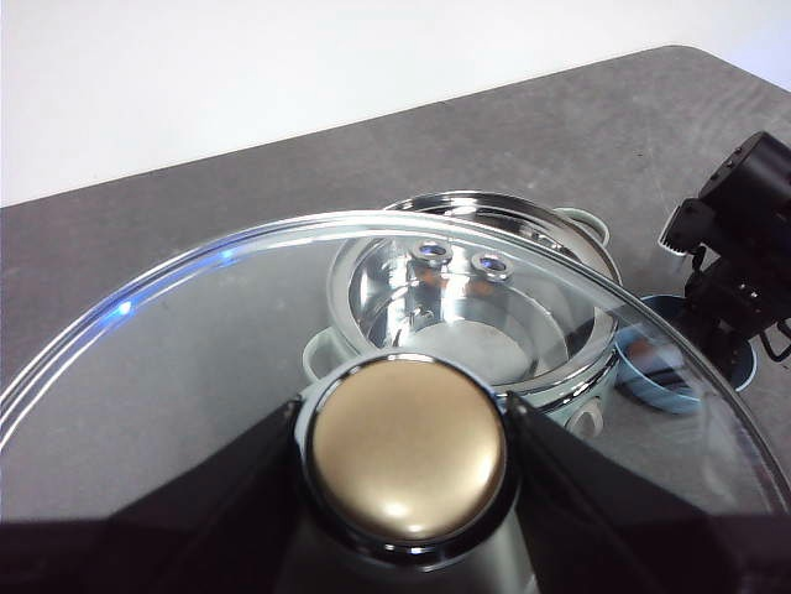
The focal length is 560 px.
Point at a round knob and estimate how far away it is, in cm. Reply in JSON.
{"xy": [408, 438], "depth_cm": 10.1}
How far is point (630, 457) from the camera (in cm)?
48.1
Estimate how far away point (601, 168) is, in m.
0.794
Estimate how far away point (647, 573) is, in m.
0.067
